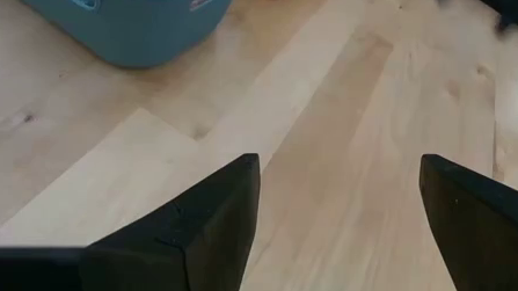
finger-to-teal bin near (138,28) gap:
7.1 inches
